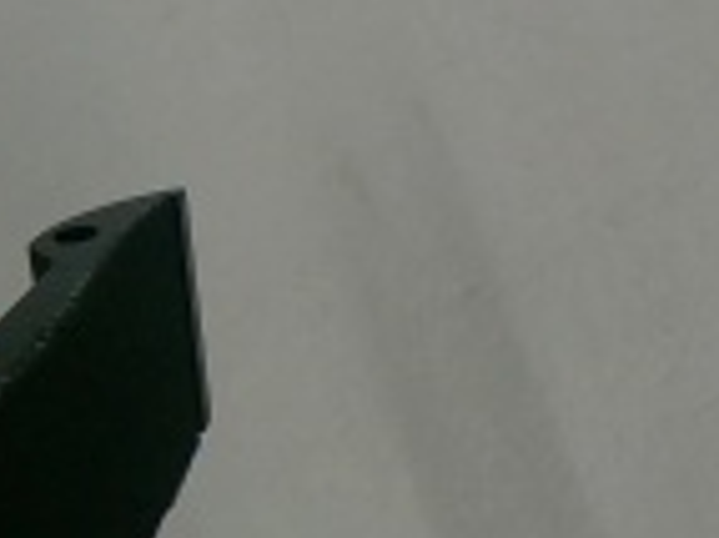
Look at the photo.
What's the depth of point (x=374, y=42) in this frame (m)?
It's about 0.217 m away.
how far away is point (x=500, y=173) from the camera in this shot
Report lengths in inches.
Its depth is about 8.5 in.
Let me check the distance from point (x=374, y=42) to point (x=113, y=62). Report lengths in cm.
That's roughly 5.1 cm.
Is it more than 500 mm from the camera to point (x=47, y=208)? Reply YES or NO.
NO.
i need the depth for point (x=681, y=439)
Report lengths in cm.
Roughly 21.1 cm.
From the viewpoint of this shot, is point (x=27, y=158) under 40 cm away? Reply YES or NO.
YES.
